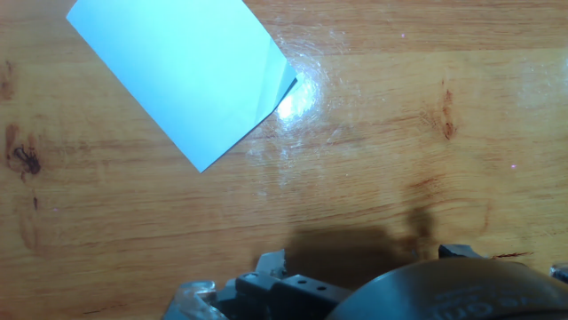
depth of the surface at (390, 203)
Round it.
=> 0.43 m
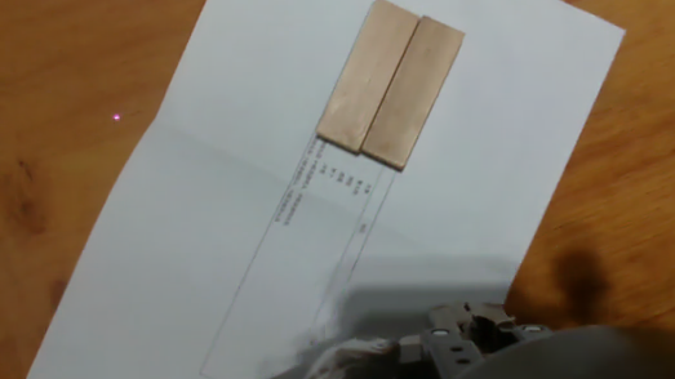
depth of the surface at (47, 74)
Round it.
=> 0.32 m
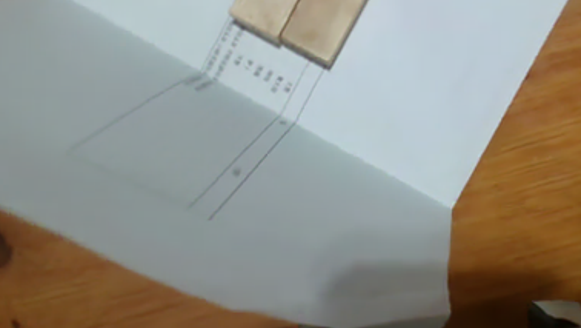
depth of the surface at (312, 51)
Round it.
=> 0.30 m
